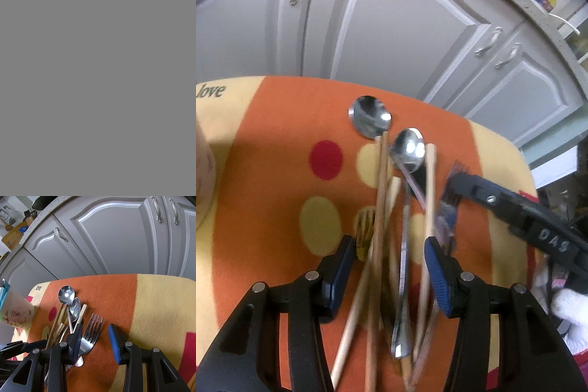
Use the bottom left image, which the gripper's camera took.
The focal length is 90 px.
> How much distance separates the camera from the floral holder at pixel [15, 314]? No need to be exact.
170 millimetres
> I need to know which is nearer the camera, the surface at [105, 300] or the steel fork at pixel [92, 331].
The steel fork at pixel [92, 331]
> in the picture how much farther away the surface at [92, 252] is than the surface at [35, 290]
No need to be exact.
147 millimetres
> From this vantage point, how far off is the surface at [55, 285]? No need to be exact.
254 millimetres
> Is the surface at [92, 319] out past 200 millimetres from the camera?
No
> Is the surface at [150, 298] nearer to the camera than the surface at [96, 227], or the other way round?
The surface at [150, 298]
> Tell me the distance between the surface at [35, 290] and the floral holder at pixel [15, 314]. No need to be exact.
169 millimetres
